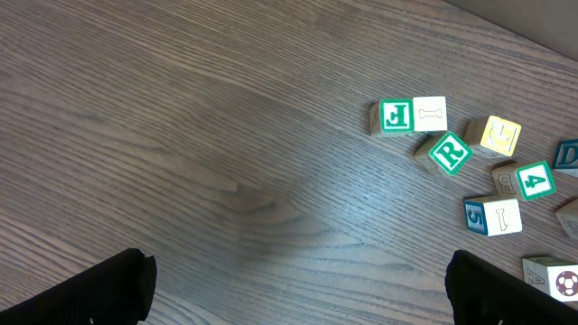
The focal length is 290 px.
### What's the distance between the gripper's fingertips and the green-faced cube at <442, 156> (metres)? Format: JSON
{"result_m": 0.213}

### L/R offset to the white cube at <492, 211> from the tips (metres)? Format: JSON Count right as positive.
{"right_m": 0.177}

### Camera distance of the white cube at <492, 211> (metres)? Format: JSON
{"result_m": 0.252}

